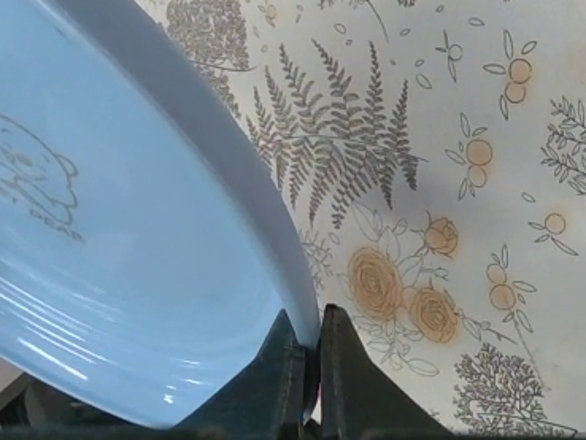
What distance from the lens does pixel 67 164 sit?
0.16m

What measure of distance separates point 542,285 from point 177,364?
141 millimetres

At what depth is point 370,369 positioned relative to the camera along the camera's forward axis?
0.10 m

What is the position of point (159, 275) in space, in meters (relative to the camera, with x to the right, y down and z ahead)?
(-0.038, 0.016, 0.182)

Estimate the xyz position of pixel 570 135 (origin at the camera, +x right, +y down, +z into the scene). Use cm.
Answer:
(9.9, -3.0, 21.8)

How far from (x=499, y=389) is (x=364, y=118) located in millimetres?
140

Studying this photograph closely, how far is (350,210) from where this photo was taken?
1.069 feet

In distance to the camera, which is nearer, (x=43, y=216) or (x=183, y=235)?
(x=183, y=235)

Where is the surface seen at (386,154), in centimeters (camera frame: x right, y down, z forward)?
(4.5, -3.1, 29.6)

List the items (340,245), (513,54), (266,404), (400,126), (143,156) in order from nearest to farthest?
(266,404)
(143,156)
(513,54)
(400,126)
(340,245)

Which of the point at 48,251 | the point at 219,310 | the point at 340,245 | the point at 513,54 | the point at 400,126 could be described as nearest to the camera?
the point at 219,310

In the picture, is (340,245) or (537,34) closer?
(537,34)

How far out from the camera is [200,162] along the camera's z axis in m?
0.09

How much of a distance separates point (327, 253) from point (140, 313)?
16.2 centimetres

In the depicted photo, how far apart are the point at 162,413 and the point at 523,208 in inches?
6.05

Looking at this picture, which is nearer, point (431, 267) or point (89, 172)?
point (89, 172)

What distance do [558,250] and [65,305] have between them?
180 mm

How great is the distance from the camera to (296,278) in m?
0.11

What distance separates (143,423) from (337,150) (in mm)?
170

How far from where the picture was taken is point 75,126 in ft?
0.47

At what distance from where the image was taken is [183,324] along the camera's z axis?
0.634 feet

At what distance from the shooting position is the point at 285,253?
0.11 m

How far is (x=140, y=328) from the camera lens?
8.15 inches
